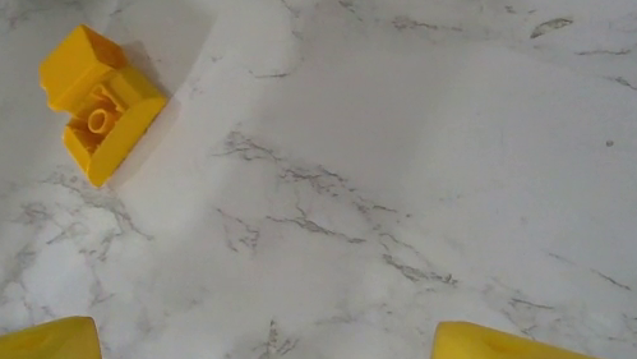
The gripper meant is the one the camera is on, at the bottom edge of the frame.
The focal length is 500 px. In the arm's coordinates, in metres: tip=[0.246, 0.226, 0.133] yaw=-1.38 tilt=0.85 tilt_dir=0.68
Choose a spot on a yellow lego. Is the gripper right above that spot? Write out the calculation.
Yellow lego: at (91, 83)
Where the gripper would land: (412, 325)
Gap right in the image: about -0.156 m
Gap up in the image: about 0.124 m
Image right, in the arm's axes = (cos(yaw), sin(yaw)) = (cos(-1.38), sin(-1.38)) = (0.190, -0.982)
Image up, in the arm's axes = (-sin(yaw), cos(yaw)) = (0.982, 0.190)
Move = gap right * image right + gap up * image up = -0.156 * (0.190, -0.982) + 0.124 * (0.982, 0.190) = (0.092, 0.177) m
New position = tip + move = (0.246, 0.226) + (0.092, 0.177) = (0.338, 0.403) m
Length of the move = sqrt(0.092^2 + 0.177^2) = 0.199 m
Lined up (within 0.02 m)? 0.199 >= 0.02, so no
